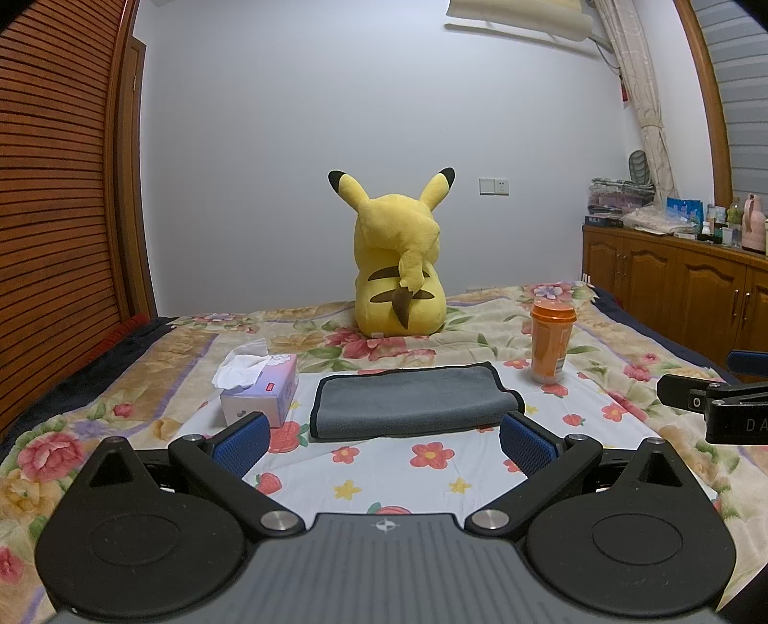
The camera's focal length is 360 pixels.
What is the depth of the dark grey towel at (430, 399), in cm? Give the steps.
Actual size ≈ 29.6 cm
Endpoints: (312, 409), (518, 393)
Size in pixels = √((518 − 312)² + (409 − 393)²) = 207 px
Distance from the camera = focal length × actual size / size in pixels = 360 × 29.6 / 207 = 51.5 cm
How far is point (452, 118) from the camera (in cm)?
162.5
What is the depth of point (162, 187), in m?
1.577
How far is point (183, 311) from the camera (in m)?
1.813
